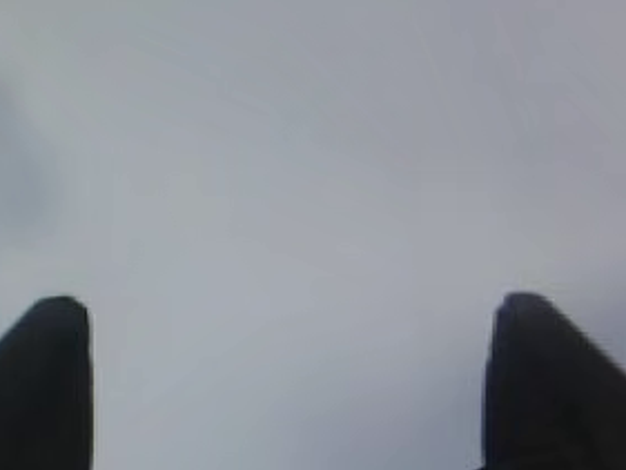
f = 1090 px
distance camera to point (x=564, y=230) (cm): 34.8
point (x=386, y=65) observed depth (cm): 33.7
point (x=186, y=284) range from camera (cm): 32.8
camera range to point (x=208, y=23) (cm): 32.6
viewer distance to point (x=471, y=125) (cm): 34.2
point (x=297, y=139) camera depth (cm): 33.2
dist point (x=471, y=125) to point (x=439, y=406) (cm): 8.6
